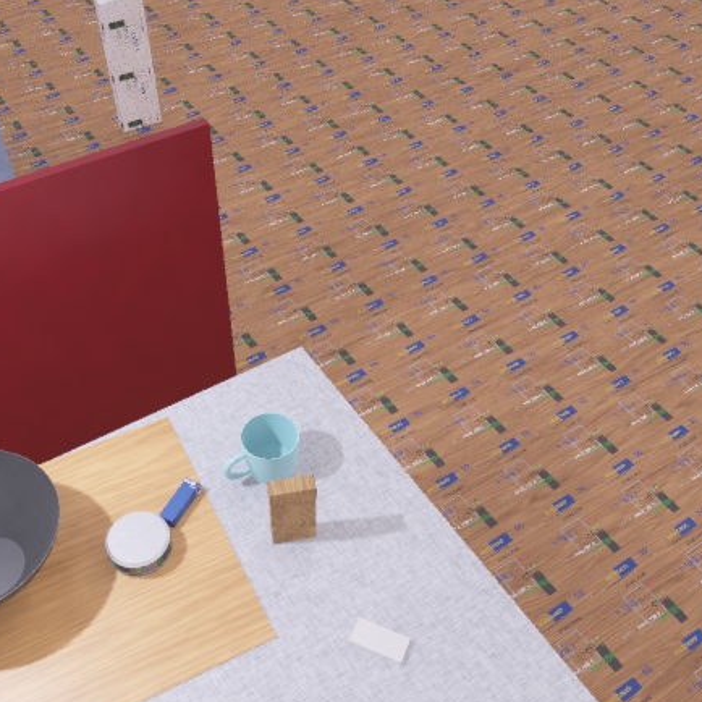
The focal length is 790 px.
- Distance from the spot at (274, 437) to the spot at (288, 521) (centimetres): 17.0 centimeters
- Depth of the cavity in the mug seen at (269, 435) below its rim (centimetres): 6.8 centimeters
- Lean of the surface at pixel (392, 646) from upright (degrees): 90 deg
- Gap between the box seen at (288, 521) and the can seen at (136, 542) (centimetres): 13.5 centimeters
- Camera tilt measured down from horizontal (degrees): 48 deg
